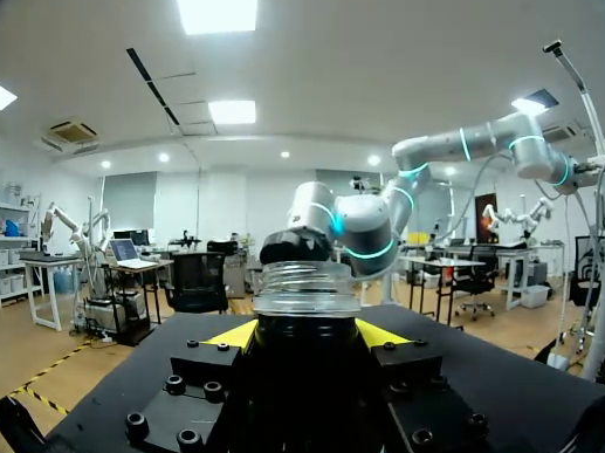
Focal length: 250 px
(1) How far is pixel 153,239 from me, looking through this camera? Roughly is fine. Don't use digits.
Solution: Four hundred twelve centimetres.
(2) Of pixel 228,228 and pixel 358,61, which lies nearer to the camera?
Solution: Pixel 358,61.
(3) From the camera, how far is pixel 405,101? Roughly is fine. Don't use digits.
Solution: Two hundred thirty-six centimetres.
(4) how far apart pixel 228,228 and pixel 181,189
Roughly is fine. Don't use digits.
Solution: One hundred twenty-two centimetres.
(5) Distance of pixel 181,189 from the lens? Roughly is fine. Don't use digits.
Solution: Four hundred twenty-five centimetres.
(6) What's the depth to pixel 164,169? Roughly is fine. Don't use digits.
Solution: Four hundred four centimetres.
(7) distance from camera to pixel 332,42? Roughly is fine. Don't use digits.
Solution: One hundred fifty-four centimetres.
